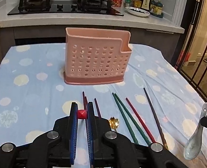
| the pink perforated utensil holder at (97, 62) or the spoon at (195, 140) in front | The spoon |
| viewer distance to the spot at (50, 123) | 0.301 metres |
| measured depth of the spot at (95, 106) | 0.369 metres |
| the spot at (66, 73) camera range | 0.395 metres |
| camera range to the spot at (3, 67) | 0.402 metres |
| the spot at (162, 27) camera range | 0.953 metres |
